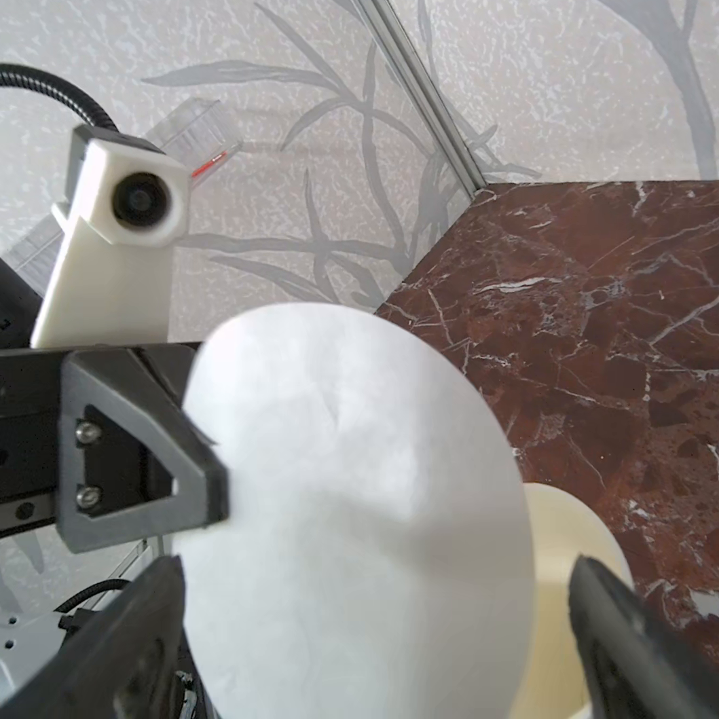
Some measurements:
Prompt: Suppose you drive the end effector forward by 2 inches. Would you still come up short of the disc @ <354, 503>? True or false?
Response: false

